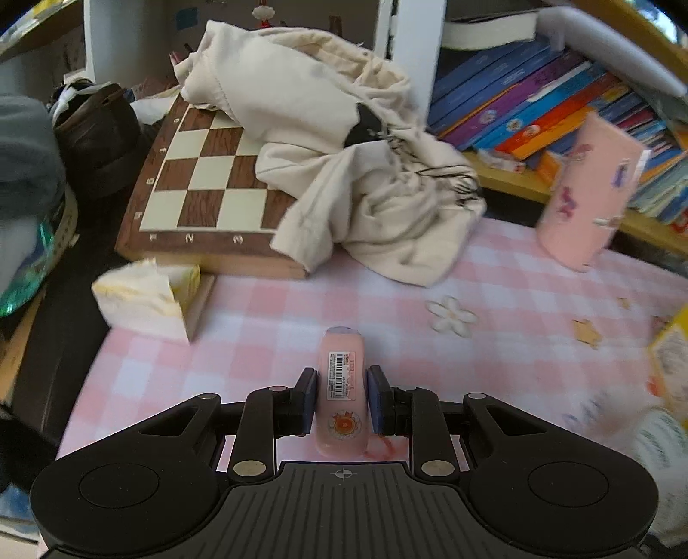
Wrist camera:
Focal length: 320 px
The camera is separated from the spot at (375,247) by 24.6 cm.
The spot at (461,476) sits 5.7 cm from the camera.
In this image, the depth of the spot at (155,264) is roughly 16.8 cm.
